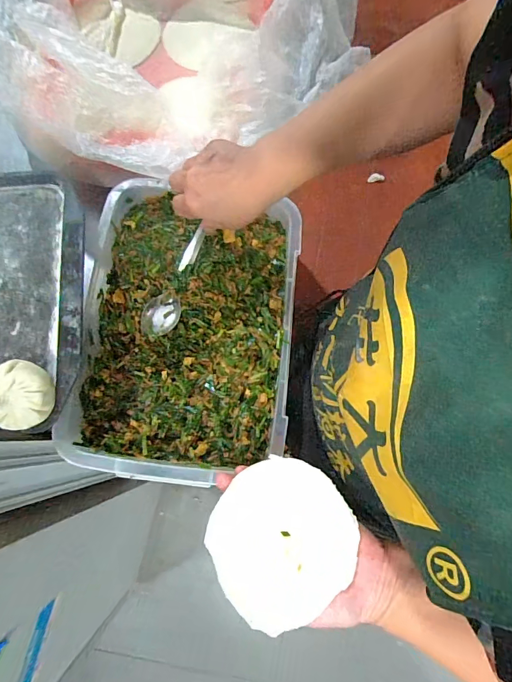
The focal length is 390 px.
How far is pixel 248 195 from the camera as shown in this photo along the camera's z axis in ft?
1.240

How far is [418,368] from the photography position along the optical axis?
0.233 meters

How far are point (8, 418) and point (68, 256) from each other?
175 mm

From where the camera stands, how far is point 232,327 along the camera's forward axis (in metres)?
0.483

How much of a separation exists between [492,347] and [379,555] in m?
0.218

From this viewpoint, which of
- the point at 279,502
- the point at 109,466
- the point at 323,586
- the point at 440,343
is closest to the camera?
the point at 440,343

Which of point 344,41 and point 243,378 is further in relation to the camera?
point 344,41

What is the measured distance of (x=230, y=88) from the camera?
0.498m

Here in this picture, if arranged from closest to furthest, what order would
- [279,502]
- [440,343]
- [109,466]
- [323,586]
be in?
[440,343] → [323,586] → [279,502] → [109,466]

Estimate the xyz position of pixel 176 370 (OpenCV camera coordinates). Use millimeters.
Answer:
(-102, 38, 500)

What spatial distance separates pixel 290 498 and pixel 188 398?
18.4 cm

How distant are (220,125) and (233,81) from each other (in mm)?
55

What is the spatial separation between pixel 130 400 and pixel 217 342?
0.423 ft

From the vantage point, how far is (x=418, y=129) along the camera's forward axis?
1.081 feet

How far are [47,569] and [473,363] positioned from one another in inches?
54.85

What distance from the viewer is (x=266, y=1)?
0.590 m

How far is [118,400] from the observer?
0.475 metres

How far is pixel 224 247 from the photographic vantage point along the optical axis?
1.590 feet

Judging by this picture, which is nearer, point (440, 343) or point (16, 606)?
point (440, 343)

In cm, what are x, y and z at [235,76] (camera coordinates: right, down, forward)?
(-2.6, -33.7, 49.5)

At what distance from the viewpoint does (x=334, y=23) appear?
1.855 ft

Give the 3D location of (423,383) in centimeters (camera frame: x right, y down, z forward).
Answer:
(9.8, 2.5, 22.9)
